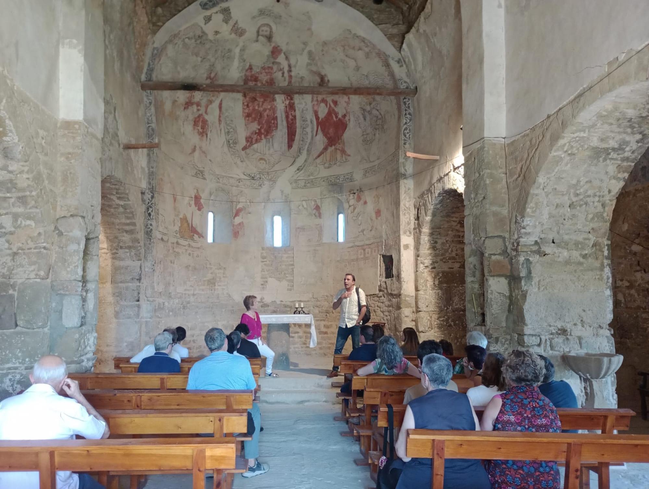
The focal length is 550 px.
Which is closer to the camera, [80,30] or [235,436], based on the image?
[235,436]

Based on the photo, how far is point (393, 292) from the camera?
12133 mm

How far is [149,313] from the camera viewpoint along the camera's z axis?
444 inches

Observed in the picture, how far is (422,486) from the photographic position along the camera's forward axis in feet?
10.6

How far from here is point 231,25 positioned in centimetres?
1231

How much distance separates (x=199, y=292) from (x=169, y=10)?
6.26 metres

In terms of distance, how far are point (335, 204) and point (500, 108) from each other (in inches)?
297

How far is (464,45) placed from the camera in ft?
26.2

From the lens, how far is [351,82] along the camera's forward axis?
42.9ft

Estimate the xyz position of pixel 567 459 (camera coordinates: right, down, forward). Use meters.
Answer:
(1.38, 1.22, 3.14)

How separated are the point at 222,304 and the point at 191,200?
2690 millimetres

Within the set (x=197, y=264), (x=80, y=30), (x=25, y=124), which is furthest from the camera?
(x=197, y=264)

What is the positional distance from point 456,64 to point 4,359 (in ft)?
26.8

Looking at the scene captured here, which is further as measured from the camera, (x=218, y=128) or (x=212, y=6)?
(x=218, y=128)

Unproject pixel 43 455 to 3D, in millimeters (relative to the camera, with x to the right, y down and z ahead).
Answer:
(-1477, 1107, 2900)

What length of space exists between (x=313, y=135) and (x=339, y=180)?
1418 millimetres

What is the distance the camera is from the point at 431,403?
3244 millimetres

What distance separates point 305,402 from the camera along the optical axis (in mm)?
8125

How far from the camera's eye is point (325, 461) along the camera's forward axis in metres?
5.22

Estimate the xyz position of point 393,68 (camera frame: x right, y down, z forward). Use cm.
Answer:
(151, -385, 1205)

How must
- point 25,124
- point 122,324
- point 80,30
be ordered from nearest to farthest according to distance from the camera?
1. point 25,124
2. point 80,30
3. point 122,324

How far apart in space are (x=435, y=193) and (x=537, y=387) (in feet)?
23.0

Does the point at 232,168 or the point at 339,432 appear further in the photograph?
the point at 232,168
